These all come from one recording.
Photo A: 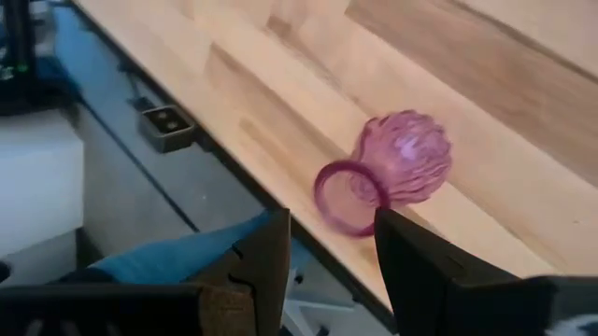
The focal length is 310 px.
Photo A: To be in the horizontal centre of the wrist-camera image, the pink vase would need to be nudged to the left.
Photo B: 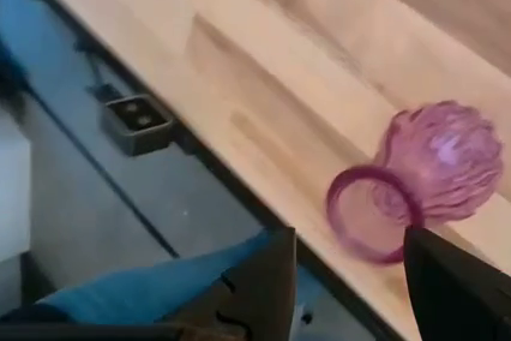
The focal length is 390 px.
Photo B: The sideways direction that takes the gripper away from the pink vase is left.
